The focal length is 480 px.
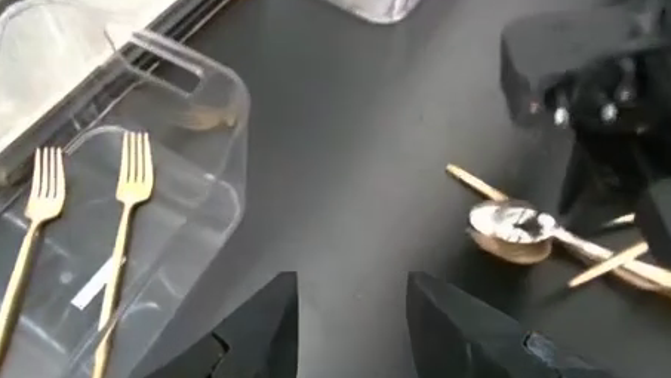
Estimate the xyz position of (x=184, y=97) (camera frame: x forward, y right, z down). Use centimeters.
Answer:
(39.0, -12.4, -7.5)

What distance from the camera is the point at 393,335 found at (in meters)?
0.302

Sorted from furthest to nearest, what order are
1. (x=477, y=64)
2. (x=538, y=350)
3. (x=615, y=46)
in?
(x=477, y=64), (x=615, y=46), (x=538, y=350)

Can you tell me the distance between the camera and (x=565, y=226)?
348 mm

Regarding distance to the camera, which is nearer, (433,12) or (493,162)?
(493,162)

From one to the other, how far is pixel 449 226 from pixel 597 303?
108 mm

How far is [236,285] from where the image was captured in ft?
1.021

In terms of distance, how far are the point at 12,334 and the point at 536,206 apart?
0.364 meters

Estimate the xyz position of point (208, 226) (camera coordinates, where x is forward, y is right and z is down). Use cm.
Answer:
(33.1, -8.9, 2.6)

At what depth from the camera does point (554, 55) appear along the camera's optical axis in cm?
21.0

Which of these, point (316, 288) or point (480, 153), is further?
point (480, 153)

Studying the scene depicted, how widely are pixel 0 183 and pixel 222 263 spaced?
169 mm

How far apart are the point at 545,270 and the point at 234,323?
30.5 centimetres

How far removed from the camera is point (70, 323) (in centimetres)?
28.7

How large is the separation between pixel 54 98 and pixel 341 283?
253 millimetres

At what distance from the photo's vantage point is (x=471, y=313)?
3.27 inches

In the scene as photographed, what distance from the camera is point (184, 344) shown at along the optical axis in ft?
0.948

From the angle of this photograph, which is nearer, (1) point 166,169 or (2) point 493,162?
(1) point 166,169

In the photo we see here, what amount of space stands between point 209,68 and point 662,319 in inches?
12.91

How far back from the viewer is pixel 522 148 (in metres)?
0.387

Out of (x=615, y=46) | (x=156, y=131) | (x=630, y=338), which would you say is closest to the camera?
(x=615, y=46)

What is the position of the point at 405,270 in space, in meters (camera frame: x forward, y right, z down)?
(0.326, 0.047, 0.055)

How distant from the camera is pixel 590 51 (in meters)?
0.207
